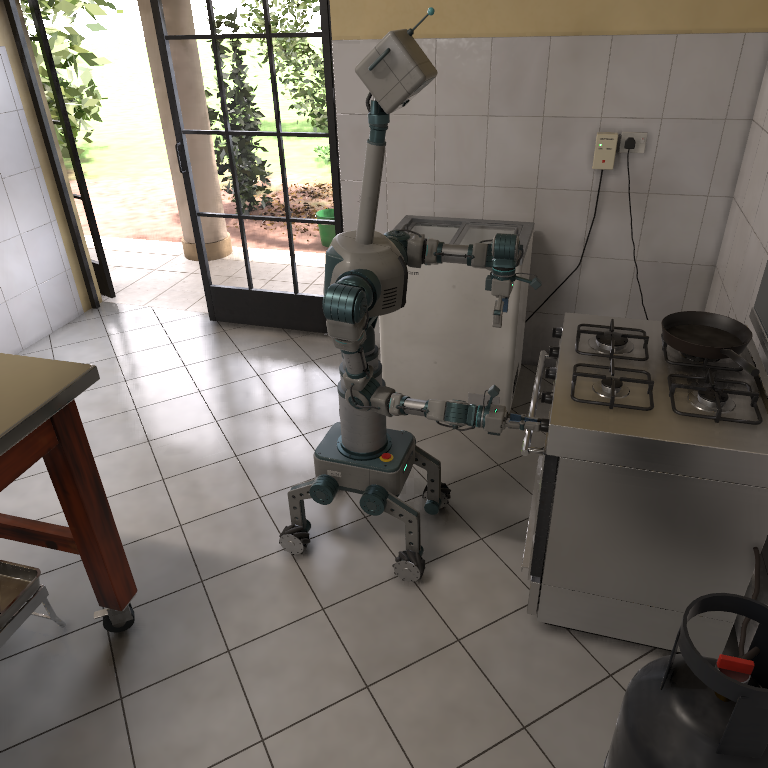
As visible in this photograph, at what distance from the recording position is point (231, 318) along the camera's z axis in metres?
4.072

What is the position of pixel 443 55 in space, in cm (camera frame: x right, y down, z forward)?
(26.8, -148.0, 287.1)

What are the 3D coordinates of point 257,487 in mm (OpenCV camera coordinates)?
(-535, 438, 2696)

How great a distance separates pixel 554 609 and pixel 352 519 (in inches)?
33.66

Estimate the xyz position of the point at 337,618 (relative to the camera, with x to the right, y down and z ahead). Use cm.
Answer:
(-15.4, 77.6, 211.0)

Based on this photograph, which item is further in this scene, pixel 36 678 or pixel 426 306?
pixel 426 306

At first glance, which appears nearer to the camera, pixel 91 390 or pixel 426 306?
pixel 426 306

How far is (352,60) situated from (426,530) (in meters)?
2.176

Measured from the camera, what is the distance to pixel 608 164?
9.348 feet

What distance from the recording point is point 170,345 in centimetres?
385.8

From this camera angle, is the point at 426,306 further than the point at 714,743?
Yes

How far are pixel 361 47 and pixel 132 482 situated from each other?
2.224 metres

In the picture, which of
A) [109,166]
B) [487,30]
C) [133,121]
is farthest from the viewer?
[133,121]

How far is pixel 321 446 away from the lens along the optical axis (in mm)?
2261

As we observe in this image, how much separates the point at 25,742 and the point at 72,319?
3.010 meters

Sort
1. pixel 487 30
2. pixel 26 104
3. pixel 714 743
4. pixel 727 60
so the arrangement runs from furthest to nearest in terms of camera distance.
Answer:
1. pixel 26 104
2. pixel 487 30
3. pixel 727 60
4. pixel 714 743

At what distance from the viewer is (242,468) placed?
281.2cm

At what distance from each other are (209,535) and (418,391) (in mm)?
1198

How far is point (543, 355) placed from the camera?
7.404ft

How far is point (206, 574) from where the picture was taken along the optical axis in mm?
2290

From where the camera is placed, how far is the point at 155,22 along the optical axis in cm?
326.2

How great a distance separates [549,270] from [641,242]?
0.444 m

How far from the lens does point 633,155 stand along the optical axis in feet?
9.353
